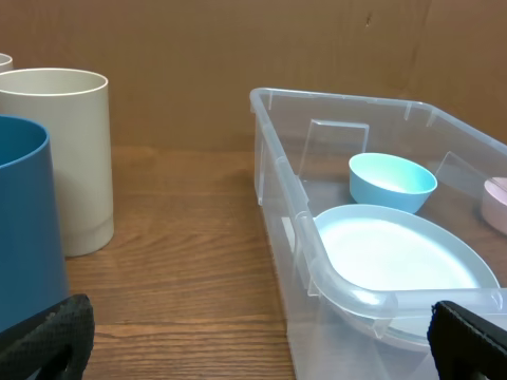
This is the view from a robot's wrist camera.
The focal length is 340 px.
If this photo were rotated a quarter turn anticlockwise, which part would the blue cup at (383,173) end up in, top or bottom?
[A] bottom
[B] top
=> B
Measuring x from the photo's centre, increasing to the left, is the blue cup's horizontal error negative or positive?
[A] positive
[B] negative
=> B
